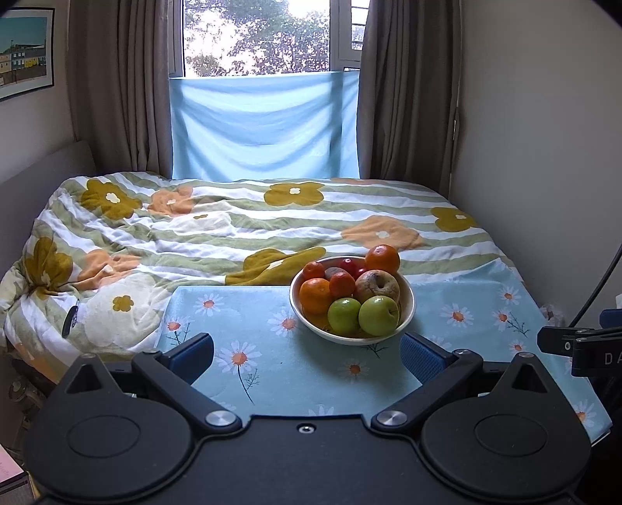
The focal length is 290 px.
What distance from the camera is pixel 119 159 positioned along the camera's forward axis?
135.2cm

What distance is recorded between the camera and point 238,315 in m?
0.461

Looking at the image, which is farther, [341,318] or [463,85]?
[463,85]

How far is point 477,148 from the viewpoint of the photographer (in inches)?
46.08

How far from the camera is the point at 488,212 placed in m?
1.176

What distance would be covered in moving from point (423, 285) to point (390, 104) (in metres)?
1.248

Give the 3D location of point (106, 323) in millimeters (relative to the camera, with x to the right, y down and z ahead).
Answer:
(-546, 148, 646)

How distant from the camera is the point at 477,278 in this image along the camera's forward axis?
54.8cm

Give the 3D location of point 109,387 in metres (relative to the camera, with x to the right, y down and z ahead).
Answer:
(-0.059, 0.035, 0.067)

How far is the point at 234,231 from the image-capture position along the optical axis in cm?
104.7

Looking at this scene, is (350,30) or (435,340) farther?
(350,30)

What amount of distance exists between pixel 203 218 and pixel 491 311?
40.93 inches

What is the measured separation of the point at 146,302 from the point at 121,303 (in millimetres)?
78

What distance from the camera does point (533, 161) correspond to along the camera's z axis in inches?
31.94

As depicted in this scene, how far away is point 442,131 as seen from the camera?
136.5cm

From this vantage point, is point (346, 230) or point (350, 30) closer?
point (346, 230)

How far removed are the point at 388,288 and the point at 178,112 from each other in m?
1.637

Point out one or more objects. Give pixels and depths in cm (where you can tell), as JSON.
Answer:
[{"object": "pale blue sheet", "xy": [264, 128], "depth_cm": 153.2}, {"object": "orange", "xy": [315, 295], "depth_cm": 43.1}, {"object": "striped quilt", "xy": [233, 229], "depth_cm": 105.7}, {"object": "daisy-print cloth", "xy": [248, 373], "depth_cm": 37.2}, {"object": "white bowl", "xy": [408, 306], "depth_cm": 43.7}, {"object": "window", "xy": [256, 35]}]
